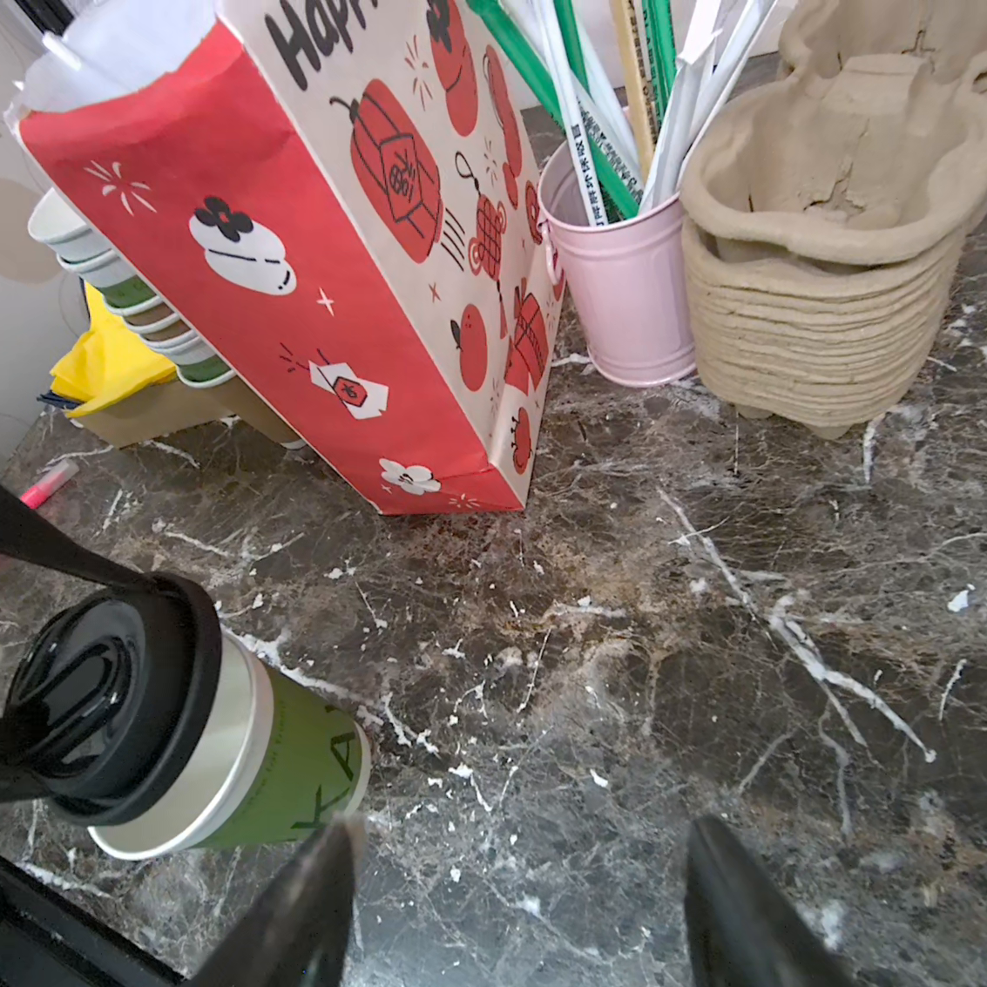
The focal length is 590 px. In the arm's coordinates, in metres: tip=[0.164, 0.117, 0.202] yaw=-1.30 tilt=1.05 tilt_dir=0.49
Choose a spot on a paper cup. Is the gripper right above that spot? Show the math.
Paper cup: at (277, 767)
Going straight down, the gripper lands at: (682, 886)
Gap right in the image ≈ -0.154 m
Gap up in the image ≈ 0.039 m
Image right, in the arm's axes = (cos(yaw), sin(yaw)) = (cos(-1.30), sin(-1.30)) = (0.267, -0.964)
Image up, in the arm's axes = (-sin(yaw), cos(yaw)) = (0.964, 0.267)
Move = gap right · image right + gap up · image up = -0.154 · (0.267, -0.964) + 0.039 · (0.964, 0.267) = (-0.004, 0.159) m
Goal = tip + move = (0.164, 0.117) + (-0.004, 0.159) = (0.160, 0.276) m
Length of the move = √((-0.004)² + 0.159²) = 0.159 m
Lined up (within 0.02 m)? 0.159 ≥ 0.02, so no
